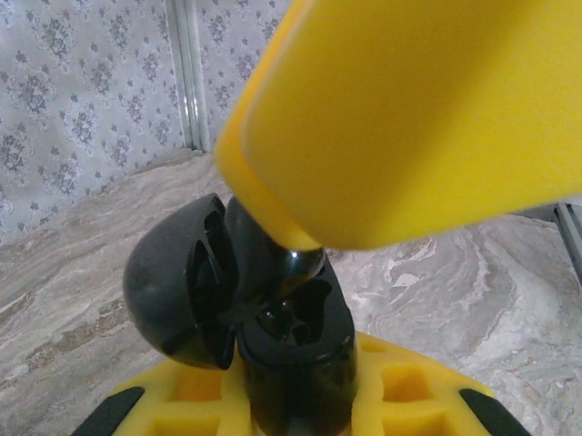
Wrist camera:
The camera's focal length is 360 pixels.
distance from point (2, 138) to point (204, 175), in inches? 11.4 in
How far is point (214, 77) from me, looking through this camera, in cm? 74.4 cm
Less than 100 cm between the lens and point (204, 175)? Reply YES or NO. YES
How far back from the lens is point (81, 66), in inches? 21.4 in
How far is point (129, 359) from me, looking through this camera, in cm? 32.9 cm
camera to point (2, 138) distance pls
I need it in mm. 463 mm
